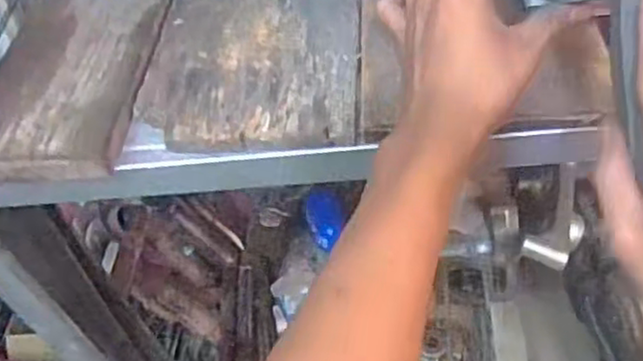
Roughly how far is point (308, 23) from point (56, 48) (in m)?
0.18

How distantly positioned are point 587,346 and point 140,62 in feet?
2.20

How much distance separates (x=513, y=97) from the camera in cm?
38.3

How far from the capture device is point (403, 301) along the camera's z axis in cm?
33.1

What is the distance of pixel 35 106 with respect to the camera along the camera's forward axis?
47.8cm

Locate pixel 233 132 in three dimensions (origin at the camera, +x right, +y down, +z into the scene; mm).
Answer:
(-55, -31, 453)

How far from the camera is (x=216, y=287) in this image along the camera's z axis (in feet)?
3.47

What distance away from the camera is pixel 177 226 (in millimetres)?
1064

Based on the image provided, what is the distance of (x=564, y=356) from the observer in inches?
34.52

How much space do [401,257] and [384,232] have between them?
15 mm

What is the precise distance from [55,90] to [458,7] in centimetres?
28.0

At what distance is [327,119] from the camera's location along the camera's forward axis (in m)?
0.45

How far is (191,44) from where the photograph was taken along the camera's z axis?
51.6 centimetres

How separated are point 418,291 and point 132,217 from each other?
530mm

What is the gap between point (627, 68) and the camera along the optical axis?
0.32 meters

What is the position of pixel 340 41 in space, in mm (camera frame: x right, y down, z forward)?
(15, -100, 496)

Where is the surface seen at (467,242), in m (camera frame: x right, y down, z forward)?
(0.183, 0.077, 0.849)
